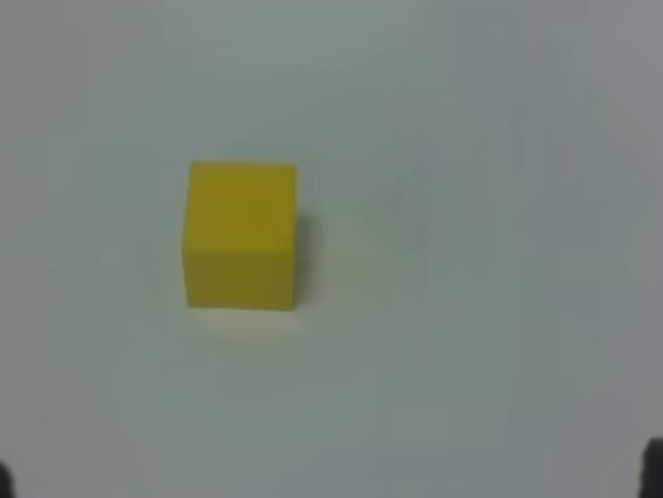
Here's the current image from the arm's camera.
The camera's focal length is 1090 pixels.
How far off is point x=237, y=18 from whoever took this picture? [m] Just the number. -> 0.501
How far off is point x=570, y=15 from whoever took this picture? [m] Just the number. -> 0.513
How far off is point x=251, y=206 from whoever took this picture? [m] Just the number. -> 0.389
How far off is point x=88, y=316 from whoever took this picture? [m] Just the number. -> 0.401
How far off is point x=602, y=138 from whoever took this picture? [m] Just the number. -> 0.468
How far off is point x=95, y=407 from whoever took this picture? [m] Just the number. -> 0.379
